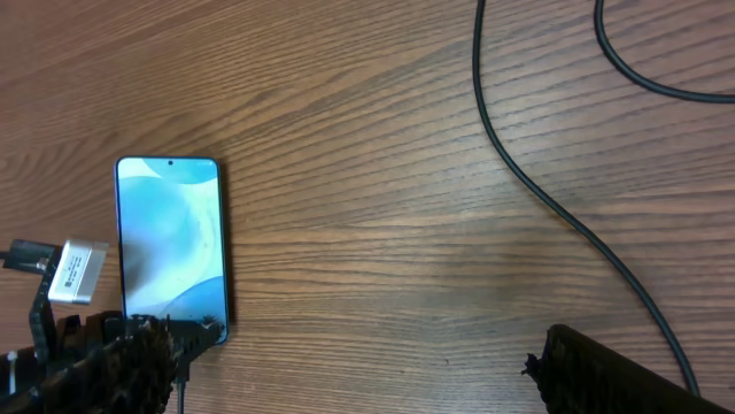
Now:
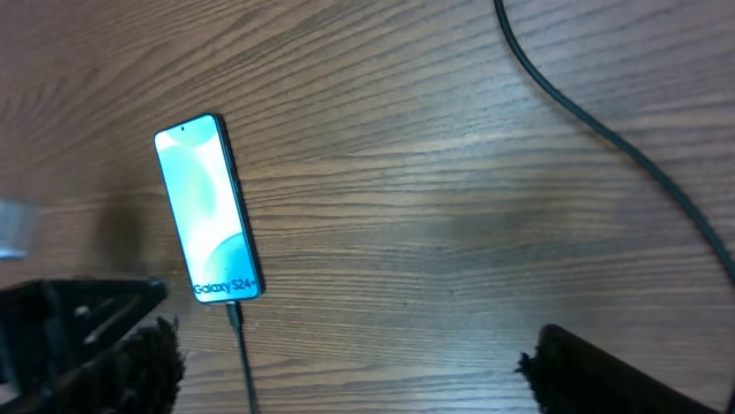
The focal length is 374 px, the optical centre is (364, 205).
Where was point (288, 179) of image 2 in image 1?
[292, 245]
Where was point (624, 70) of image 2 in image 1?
[601, 161]
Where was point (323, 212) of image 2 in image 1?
[324, 278]
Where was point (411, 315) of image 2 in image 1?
[408, 384]
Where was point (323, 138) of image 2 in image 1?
[327, 208]
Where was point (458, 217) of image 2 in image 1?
[454, 289]
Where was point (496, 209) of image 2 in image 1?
[490, 282]
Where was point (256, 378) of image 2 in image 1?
out of view
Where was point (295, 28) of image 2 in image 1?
[306, 108]
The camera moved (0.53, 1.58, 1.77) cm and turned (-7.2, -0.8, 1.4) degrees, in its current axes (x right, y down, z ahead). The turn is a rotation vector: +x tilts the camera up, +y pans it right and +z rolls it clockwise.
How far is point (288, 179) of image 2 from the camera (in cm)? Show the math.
Same point in image 1: (292, 245)
Lens distortion: small
With the camera's turn undone = (292, 245) rotated by (7.2, 0.8, -1.4) degrees = (298, 199)
Shift in y = 199 − 179 = 20 px
Pixels from centre = 199 − 205 = -6 px
Depth = (focal length × move down − pixels from centre × move ahead) ÷ shift = (374 × 1.58 − (-6) × 1.77) ÷ 20 = (590.92 − (-10.62)) ÷ 20 = 601.54 ÷ 20 = 30.1 cm
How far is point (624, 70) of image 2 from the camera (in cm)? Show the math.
Same point in image 1: (601, 161)
Lens distortion: small
With the camera's turn undone = (601, 161) rotated by (7.2, 0.8, -1.4) degrees = (613, 106)
Shift in y = 106 − 70 = 36 px
Pixels from centre = 106 − 205 = -99 px
Depth = (focal length × move down − pixels from centre × move ahead) ÷ shift = (374 × 1.58 − (-99) × 1.77) ÷ 36 = (590.92 − (-175.23)) ÷ 36 = 766.15 ÷ 36 = 21.3 cm
